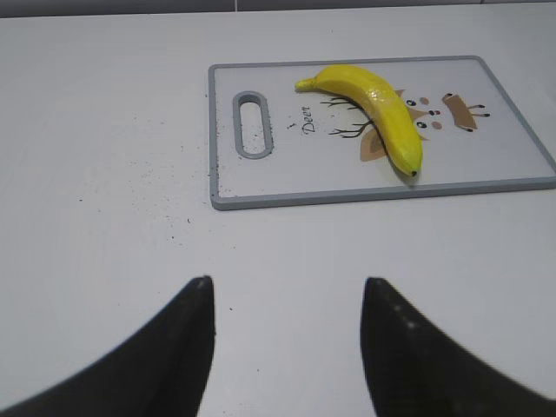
depth check: the board located at [304, 161] beyond pixel [66, 75]?
A: No
B: Yes
Answer: A
Would you say pixel [175, 207] lies more than 30cm from where the camera is?
A: Yes
B: No
Answer: A
Is pixel [132, 77] further back in the scene than pixel [142, 164]?
A: No
B: Yes
Answer: B
